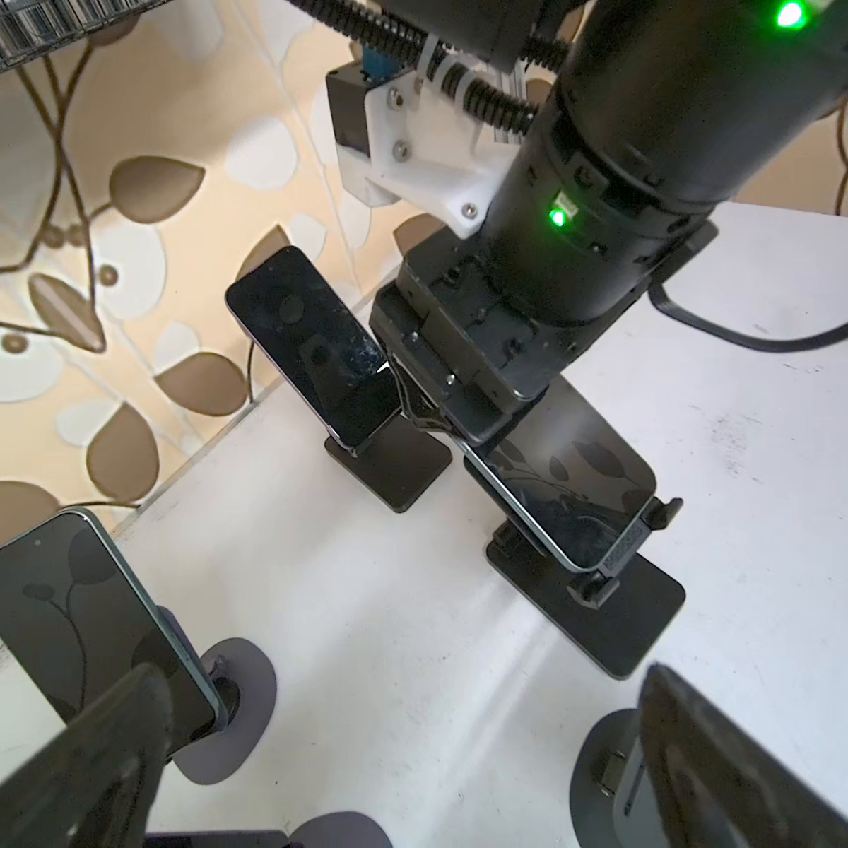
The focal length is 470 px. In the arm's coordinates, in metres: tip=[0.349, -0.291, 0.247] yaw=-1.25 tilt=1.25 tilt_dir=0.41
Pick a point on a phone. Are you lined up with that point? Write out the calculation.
Phone: at (55, 590)
Spot straight below the gripper: (519, 832)
Offset right in the picture ~ -0.219 m
Offset up in the picture ~ 0.092 m
Picture right, in the arm's axes = (cos(yaw), sin(yaw)) = (cos(-1.25), sin(-1.25)) = (0.315, -0.949)
Picture up, in the arm's axes = (-sin(yaw), cos(yaw)) = (0.949, 0.315)
Move = offset right * picture right + offset up * picture up = -0.219 * (0.315, -0.949) + 0.092 * (0.949, 0.315) = (0.018, 0.237) m
New position = tip + move = (0.349, -0.291) + (0.018, 0.237) = (0.367, -0.054) m
Length of the move = sqrt(0.018**2 + 0.237**2) = 0.238 m
Lined up (within 0.02 m)? 0.238 >= 0.02, so no
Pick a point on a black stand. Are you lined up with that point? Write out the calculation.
Black stand: at (403, 457)
Spot straight below the gripper: (519, 832)
Offset right in the picture ~ -0.057 m
Offset up in the picture ~ 0.245 m
Picture right, in the arm's axes = (cos(yaw), sin(yaw)) = (cos(-1.25), sin(-1.25)) = (0.315, -0.949)
Picture up, in the arm's axes = (-sin(yaw), cos(yaw)) = (0.949, 0.315)
Move = offset right * picture right + offset up * picture up = -0.057 * (0.315, -0.949) + 0.245 * (0.949, 0.315) = (0.215, 0.131) m
New position = tip + move = (0.349, -0.291) + (0.215, 0.131) = (0.564, -0.160) m
Length of the move = sqrt(0.215**2 + 0.131**2) = 0.252 m
Lined up (within 0.02 m)? 0.252 >= 0.02, so no
